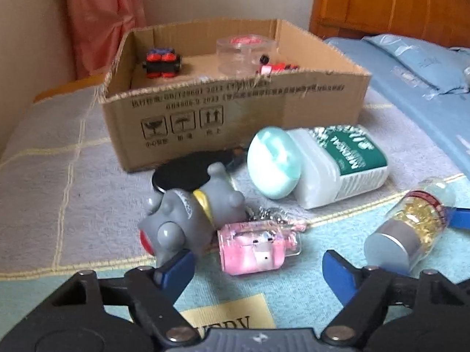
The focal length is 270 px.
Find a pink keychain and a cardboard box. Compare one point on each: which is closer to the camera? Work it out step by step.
Pink keychain: pixel (249, 246), depth ≈ 16.2 cm
Cardboard box: pixel (158, 120), depth ≈ 20.1 cm
Depths: 16.2 < 20.1
Answer: pink keychain
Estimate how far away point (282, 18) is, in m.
1.042
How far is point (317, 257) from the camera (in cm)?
19.1
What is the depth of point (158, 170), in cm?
21.9
